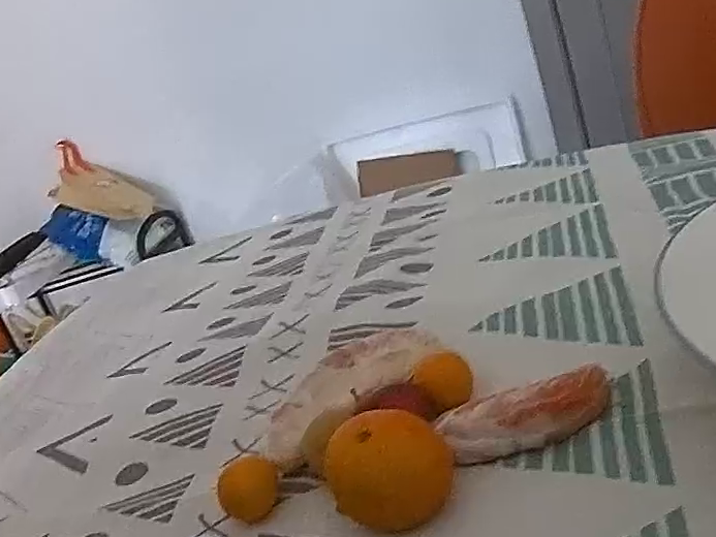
<question>How wide is the orange at column 385, row 456 from the gripper's point of view? Roughly is fine. Spell it out.</question>
<answer>four centimetres</answer>
